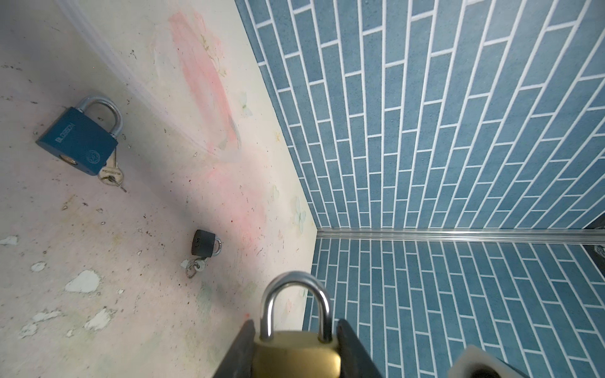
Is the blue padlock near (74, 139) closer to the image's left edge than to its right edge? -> Yes.
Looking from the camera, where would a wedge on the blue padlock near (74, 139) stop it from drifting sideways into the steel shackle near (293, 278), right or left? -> Right.
